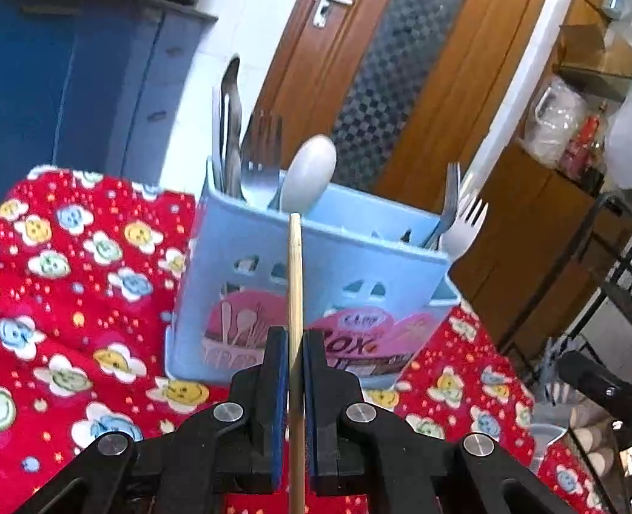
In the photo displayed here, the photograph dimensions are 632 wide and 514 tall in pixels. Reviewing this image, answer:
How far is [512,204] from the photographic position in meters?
1.100

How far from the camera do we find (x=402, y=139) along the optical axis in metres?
1.365

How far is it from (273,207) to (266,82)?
3.914ft

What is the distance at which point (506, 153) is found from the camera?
4.001ft

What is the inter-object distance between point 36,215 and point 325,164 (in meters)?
0.281

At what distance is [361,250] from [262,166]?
0.257ft

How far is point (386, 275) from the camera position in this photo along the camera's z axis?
8.30 inches

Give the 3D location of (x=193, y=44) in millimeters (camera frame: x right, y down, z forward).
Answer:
(-434, -757, 1134)

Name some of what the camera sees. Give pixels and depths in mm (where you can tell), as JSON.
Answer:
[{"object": "black wire rack", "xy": [628, 263]}, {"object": "light blue utensil caddy", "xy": [307, 299]}, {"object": "white plastic fork", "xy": [467, 220], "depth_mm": 272}, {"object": "red flowered tablecloth", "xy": [22, 311], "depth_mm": 208}, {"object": "wooden chopstick", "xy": [296, 263], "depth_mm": 143}, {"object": "wooden door", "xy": [422, 8], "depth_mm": 1107}]

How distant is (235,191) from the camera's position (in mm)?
212

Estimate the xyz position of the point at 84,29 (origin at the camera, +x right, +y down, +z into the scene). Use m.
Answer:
(-0.440, -0.433, 0.517)

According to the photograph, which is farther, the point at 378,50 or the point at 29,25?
the point at 378,50

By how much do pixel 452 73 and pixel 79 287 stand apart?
139.6cm

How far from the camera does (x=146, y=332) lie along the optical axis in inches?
10.03

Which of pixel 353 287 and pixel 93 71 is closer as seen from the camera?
pixel 353 287

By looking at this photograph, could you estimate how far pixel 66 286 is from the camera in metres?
0.243

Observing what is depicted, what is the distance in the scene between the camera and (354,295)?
0.212 meters

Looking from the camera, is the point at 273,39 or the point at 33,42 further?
the point at 273,39
